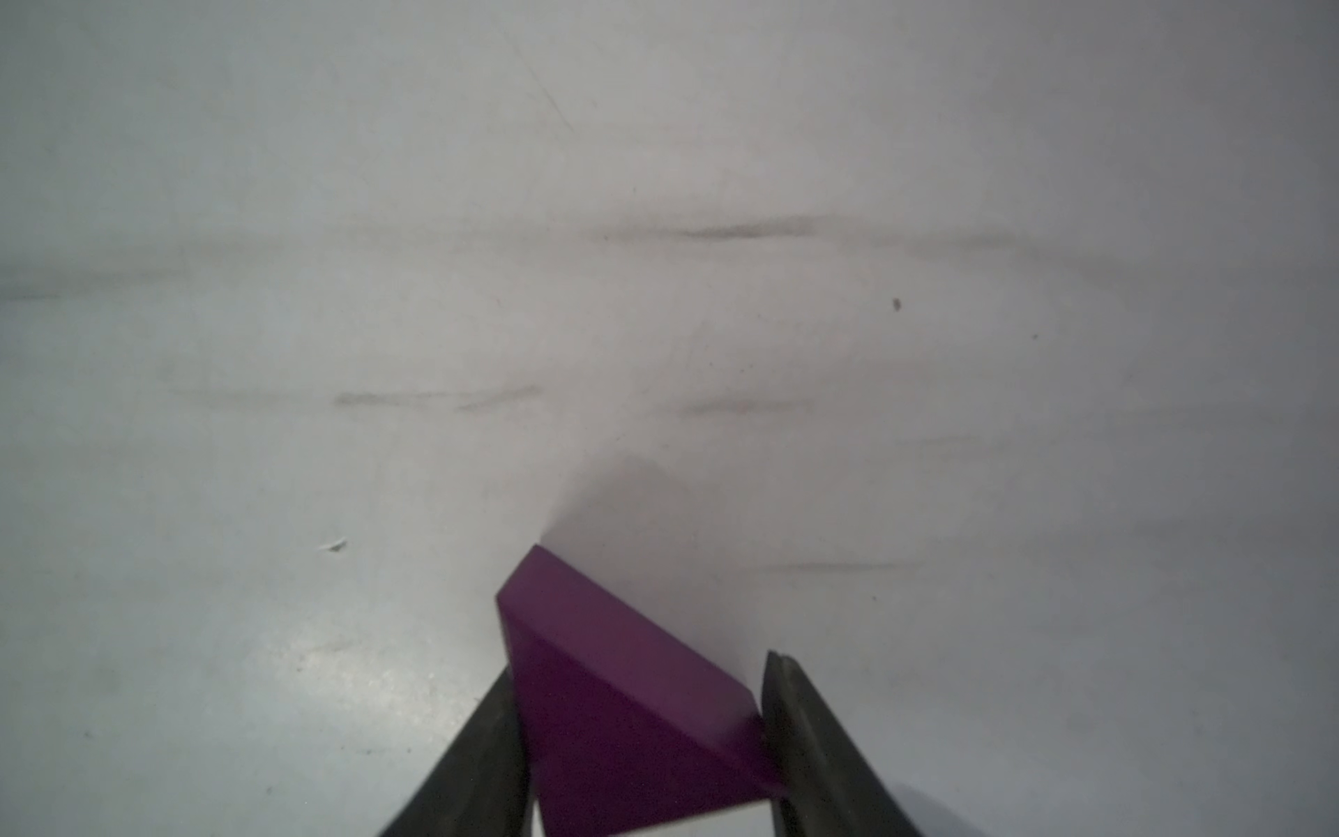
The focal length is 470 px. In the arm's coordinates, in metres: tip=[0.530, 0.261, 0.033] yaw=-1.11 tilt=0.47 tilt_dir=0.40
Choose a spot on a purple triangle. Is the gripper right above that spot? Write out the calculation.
Purple triangle: pixel (615, 718)
Where the gripper would land: (661, 686)
Offset right in the picture ≈ -0.009 m
Offset up in the picture ≈ 0.005 m (measured parallel to the ground, though from here the point appears below the landing spot)
Picture right, in the arm's axes = (cos(yaw), sin(yaw)) = (cos(-1.11), sin(-1.11)) = (0.445, -0.896)
Picture up, in the arm's axes = (-sin(yaw), cos(yaw)) = (0.896, 0.445)
Move = offset right × picture right + offset up × picture up = -0.009 × (0.445, -0.896) + 0.005 × (0.896, 0.445) = (0.000, 0.010) m
Target = tip + move = (0.530, 0.261) + (0.000, 0.010) = (0.530, 0.271) m
Length of the move = √(0.000² + 0.010²) = 0.010 m
Lined up (within 0.02 m)? 0.010 < 0.02, so yes
